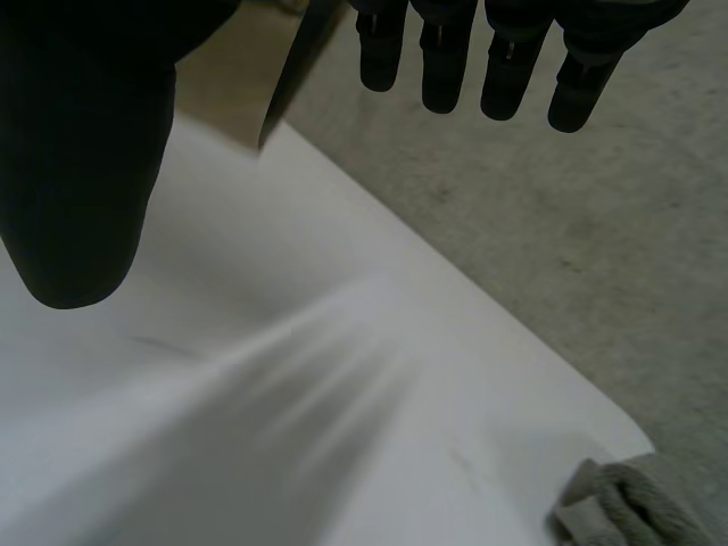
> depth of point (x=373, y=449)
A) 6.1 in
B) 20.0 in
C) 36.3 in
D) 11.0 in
D)
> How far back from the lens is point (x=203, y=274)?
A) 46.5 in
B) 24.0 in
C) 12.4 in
C)
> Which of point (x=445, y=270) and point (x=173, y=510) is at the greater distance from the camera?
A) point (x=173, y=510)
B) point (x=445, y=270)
B)
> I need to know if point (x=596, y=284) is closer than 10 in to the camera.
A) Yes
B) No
B)
